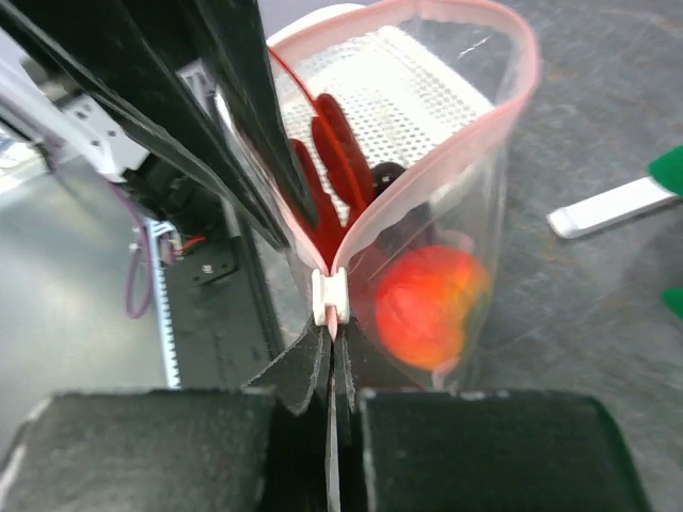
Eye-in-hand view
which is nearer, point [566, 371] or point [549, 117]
point [566, 371]
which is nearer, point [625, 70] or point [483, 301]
point [483, 301]
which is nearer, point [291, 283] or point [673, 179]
point [673, 179]
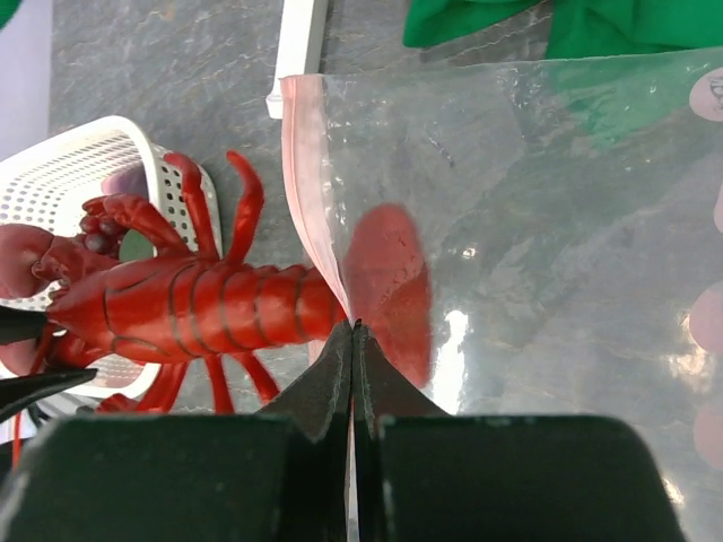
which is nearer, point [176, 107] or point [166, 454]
point [166, 454]
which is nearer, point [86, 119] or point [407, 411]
point [407, 411]
